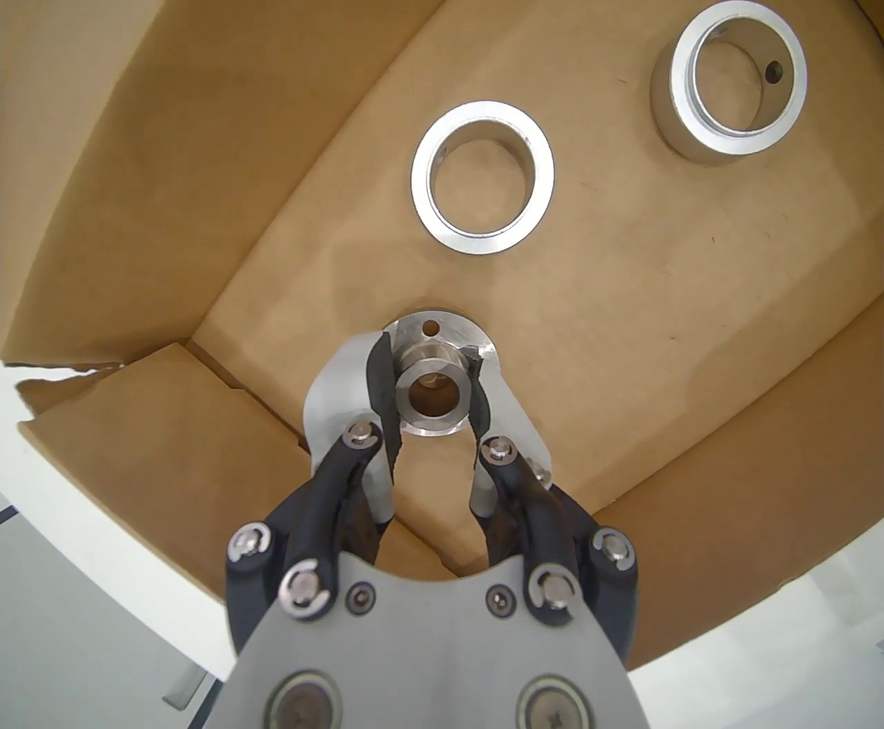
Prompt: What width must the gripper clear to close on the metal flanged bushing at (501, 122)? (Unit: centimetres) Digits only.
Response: 4.9

